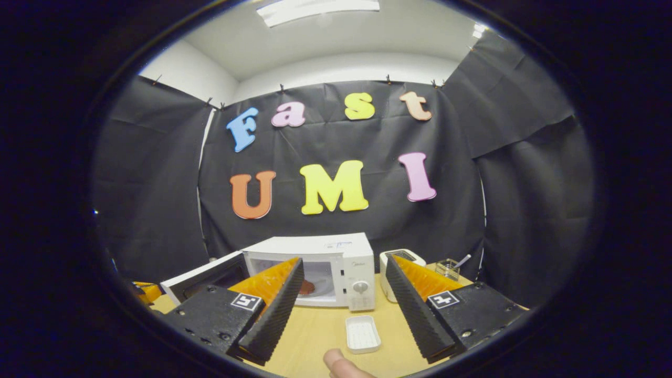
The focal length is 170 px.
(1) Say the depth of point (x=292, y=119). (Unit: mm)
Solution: approx. 947mm
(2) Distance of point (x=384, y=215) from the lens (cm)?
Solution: approx. 85.1cm
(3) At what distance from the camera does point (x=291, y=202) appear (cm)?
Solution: approx. 88.1cm
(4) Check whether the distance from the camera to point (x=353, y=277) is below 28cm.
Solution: no
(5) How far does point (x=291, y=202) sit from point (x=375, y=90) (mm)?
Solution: approx. 1018mm
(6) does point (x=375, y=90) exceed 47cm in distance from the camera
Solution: yes
